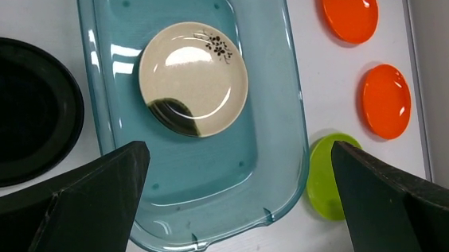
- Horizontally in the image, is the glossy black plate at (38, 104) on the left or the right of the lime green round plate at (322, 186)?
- left
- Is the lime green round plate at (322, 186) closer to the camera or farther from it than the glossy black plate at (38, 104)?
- farther
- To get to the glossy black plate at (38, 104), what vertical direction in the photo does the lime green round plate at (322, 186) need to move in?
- up
